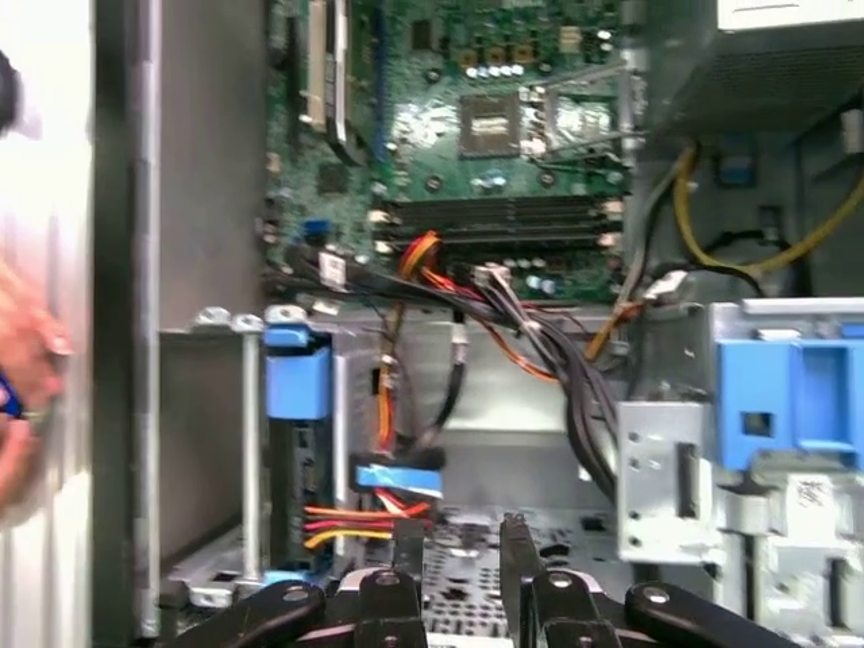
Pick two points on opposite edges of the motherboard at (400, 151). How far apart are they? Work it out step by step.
Real span ≈ 23.6 cm
Opposite edges: (270, 151), (617, 151)
Span in the image = 617 − 270 = 347 px
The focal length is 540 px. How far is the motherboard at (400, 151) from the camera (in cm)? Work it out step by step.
Distance from the camera = focal length × real span / span in the image = 540 × 23.6 / 347 = 36.7 cm
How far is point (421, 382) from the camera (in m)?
0.378
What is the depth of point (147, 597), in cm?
22.6
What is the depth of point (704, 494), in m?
0.199
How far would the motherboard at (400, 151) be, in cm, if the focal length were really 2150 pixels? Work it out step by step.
Distance from the camera = focal length × real span / span in the image = 2150 × 23.6 / 347 = 146.2 cm
